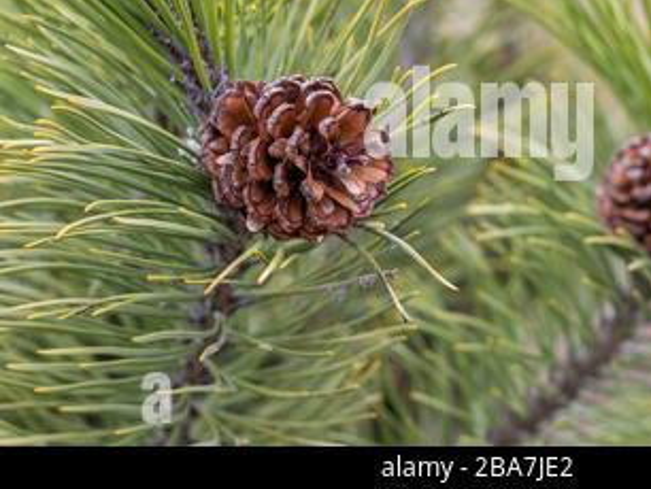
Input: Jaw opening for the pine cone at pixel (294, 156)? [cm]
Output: About 4.8 centimetres.
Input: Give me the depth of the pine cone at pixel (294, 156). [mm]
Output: About 452 millimetres.
